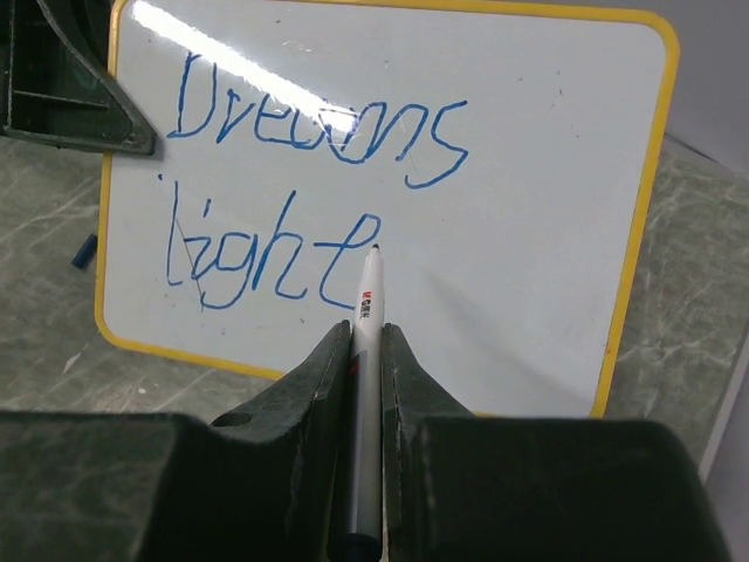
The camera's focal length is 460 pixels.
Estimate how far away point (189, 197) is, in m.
0.261
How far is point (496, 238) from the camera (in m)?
0.231
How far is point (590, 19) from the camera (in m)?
0.212
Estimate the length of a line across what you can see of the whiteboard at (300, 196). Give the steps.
Actual size: about 29.6 cm
Edge pixels: (103, 184), (644, 217)
Apparent size = sqrt((644 - 103)^2 + (217 - 184)^2) = 542 px
